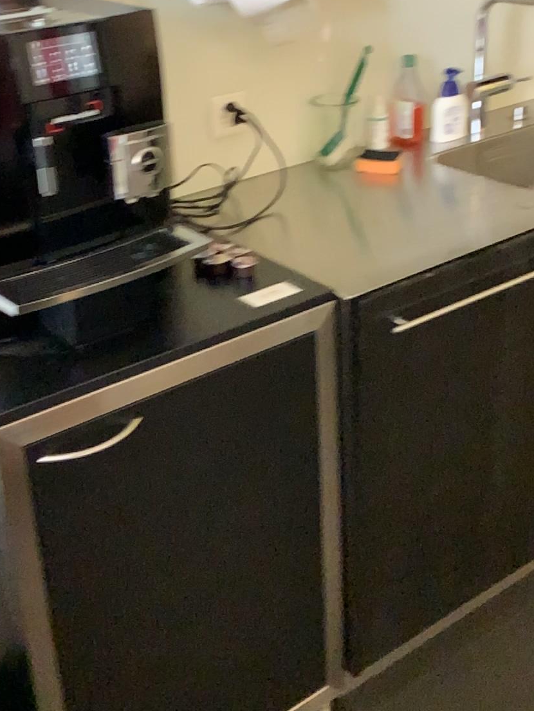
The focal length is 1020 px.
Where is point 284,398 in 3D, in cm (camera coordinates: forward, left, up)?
(165, -3, -7)

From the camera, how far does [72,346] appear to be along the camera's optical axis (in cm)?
148

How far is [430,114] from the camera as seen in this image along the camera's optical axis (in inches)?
93.1

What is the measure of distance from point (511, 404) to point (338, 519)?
0.44 meters

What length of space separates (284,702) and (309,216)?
0.91 metres

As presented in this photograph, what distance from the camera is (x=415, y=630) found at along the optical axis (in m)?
2.16

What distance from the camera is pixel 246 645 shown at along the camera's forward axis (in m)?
1.81

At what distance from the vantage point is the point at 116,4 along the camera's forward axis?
1770mm

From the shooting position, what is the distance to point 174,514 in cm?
159

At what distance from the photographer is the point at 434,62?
239cm

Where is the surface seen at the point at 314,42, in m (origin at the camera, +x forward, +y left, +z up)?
(2.16, -0.10, 0.68)

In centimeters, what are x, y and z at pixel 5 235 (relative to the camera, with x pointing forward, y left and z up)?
(139, 36, 16)

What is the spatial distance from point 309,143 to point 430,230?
0.53 m

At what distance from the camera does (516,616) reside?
224 centimetres

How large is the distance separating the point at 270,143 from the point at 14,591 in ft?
3.67

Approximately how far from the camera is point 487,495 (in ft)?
6.81
